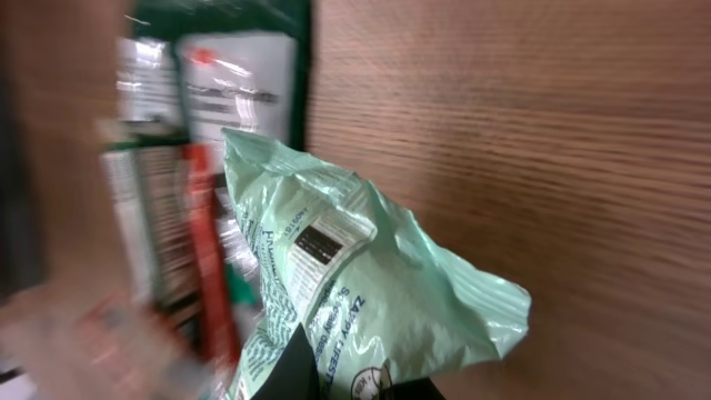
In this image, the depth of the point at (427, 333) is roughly 7.2 centimeters.
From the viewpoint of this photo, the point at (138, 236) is 18.4 centimeters away.
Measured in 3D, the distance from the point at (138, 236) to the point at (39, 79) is 24.2 centimeters.
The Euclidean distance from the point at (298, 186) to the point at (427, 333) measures 5.1 centimeters.
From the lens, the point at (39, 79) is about 31.2 centimeters away.
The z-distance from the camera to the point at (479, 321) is 8.5 centimeters.
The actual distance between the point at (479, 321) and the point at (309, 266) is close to 4.2 centimeters.
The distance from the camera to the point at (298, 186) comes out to 10.0 centimeters.
